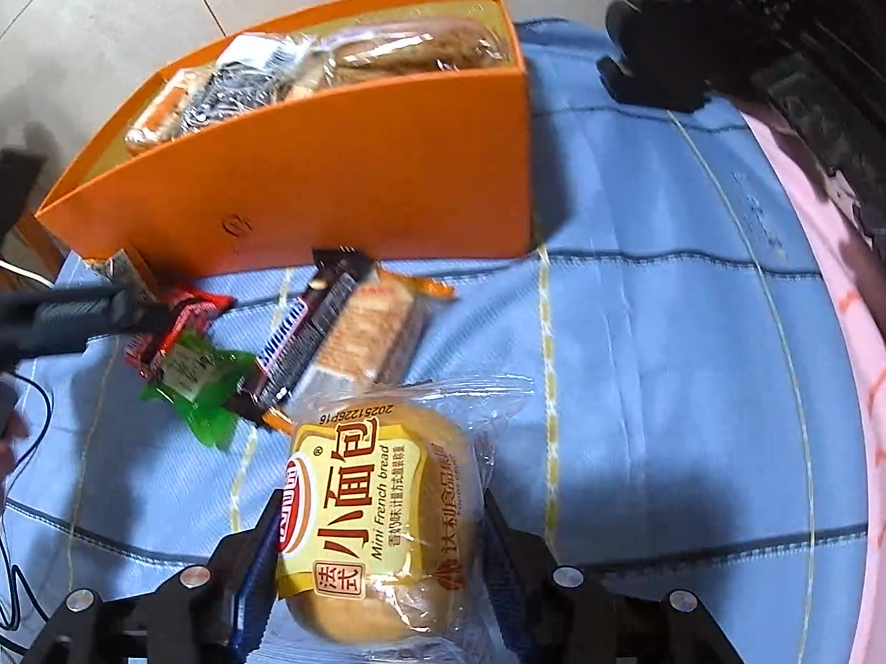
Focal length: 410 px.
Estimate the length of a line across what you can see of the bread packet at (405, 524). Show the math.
Real size ≈ 4.8 cm
Endpoints: (282, 507), (478, 534)
Size in pixels = √((478 − 282)² + (534 − 507)²) = 198 px
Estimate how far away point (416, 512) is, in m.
0.083
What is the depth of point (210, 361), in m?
0.207
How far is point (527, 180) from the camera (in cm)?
16.0
